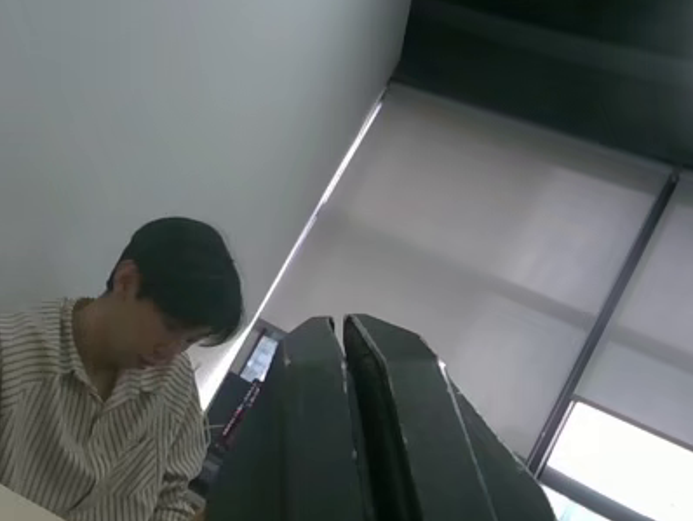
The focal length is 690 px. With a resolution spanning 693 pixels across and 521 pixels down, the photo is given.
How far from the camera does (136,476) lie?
1029 millimetres

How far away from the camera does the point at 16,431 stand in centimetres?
91.9

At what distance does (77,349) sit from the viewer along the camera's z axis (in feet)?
3.261

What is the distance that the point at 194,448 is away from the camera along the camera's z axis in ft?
3.836

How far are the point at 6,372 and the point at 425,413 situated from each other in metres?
0.989

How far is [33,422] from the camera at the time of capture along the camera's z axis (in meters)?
0.932

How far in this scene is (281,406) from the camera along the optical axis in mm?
70

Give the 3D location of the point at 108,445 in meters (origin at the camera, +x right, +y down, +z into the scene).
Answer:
(-0.362, 0.282, 0.999)

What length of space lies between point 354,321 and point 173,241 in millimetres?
933

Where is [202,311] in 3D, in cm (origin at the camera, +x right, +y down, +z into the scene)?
(-20.7, 7.3, 96.7)

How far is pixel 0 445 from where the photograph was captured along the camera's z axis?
912 mm

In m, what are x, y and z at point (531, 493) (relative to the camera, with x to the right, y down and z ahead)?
(0.018, 0.023, 0.069)

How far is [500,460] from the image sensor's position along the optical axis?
0.232 ft

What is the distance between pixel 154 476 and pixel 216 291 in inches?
13.19

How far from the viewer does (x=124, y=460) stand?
1.014 m
